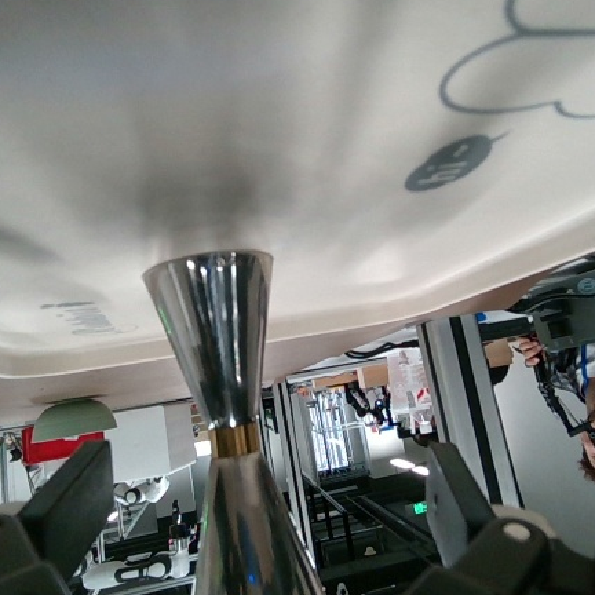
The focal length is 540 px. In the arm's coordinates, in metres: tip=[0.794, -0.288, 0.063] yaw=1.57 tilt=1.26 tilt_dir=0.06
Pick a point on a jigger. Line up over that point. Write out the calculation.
Jigger: pixel (208, 296)
Going straight down, the gripper lands at: (262, 431)
Offset right in the image ~ -0.006 m
Offset up in the image ~ 0.025 m
Image right, in the arm's axes = (cos(yaw), sin(yaw)) = (cos(1.57), sin(1.57)) = (0.001, 1.000)
Image up, in the arm's axes = (-sin(yaw), cos(yaw)) = (-1.000, 0.001)
Move = offset right * image right + offset up * image up = -0.006 * (0.001, 1.000) + 0.025 * (-1.000, 0.001) = (-0.025, -0.006) m
Goal = tip + move = (0.794, -0.288) + (-0.025, -0.006) = (0.769, -0.294) m
Distance to move = sqrt((-0.025)**2 + (-0.006)**2) = 0.026 m
Lined up before the move (within 0.02 m)? 0.026 >= 0.02, so no
